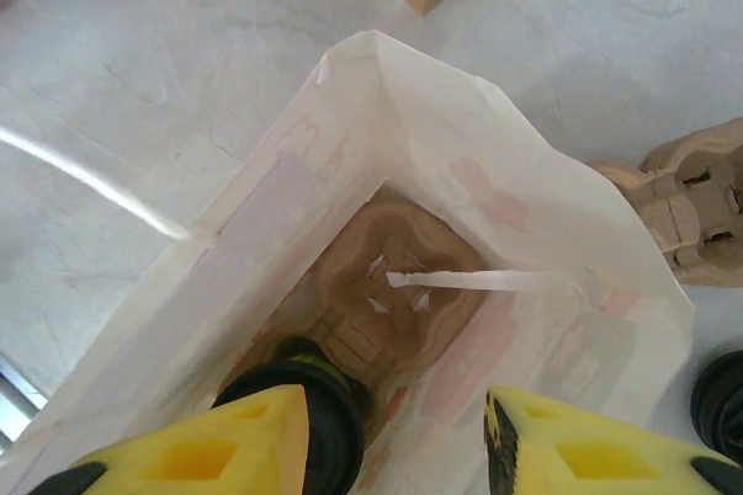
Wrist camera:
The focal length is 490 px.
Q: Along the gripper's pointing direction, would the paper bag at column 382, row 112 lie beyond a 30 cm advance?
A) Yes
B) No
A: B
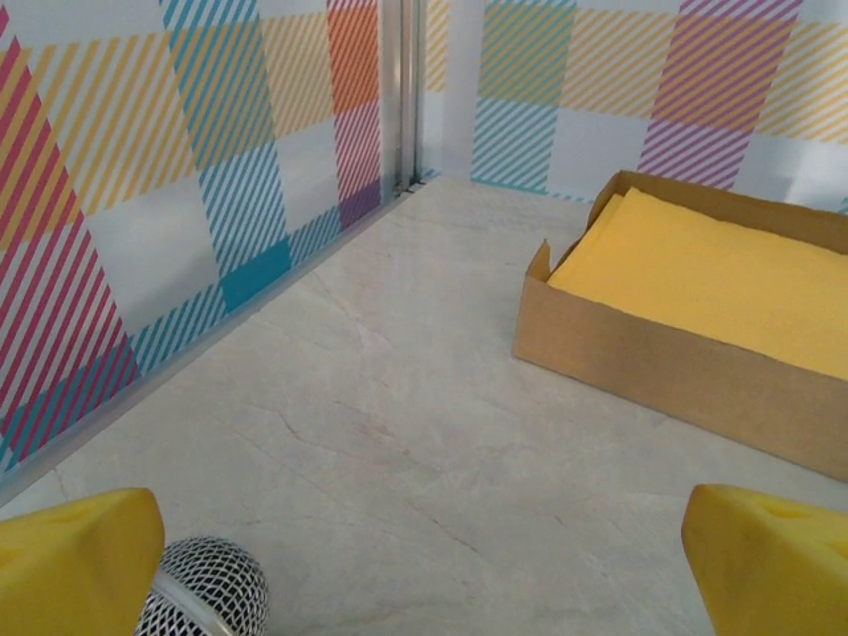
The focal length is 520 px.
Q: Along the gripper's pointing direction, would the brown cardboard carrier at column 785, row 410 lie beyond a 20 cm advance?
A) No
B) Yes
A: A
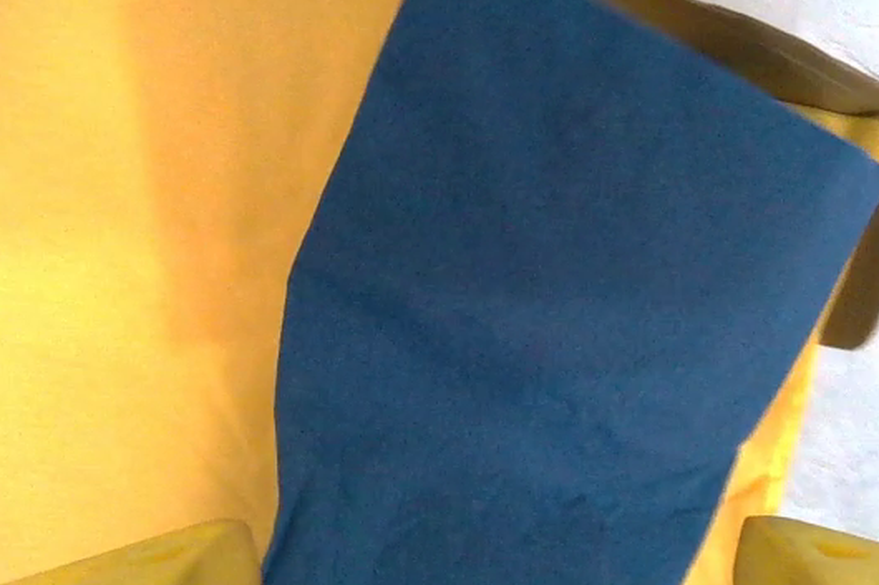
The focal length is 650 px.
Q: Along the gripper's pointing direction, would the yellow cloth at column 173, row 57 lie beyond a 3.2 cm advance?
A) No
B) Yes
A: B
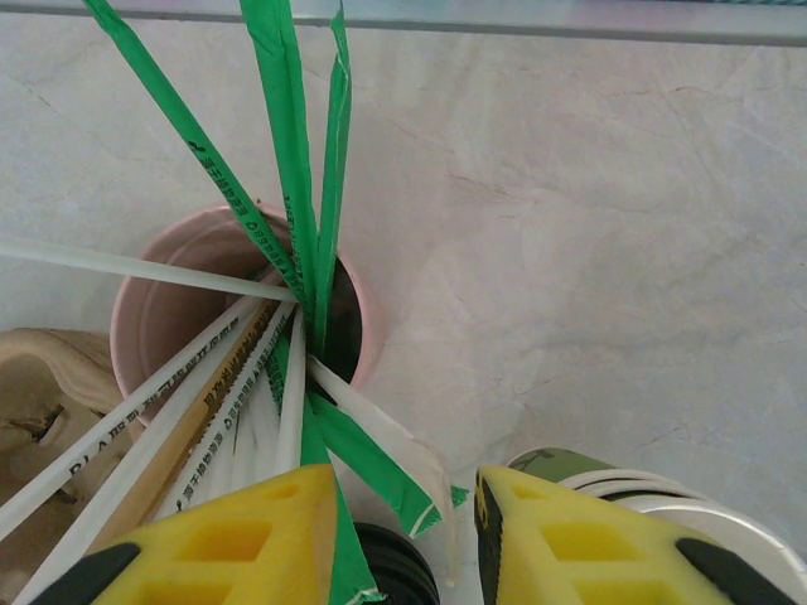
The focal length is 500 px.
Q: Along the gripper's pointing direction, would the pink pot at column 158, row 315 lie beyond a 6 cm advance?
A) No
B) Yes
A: B
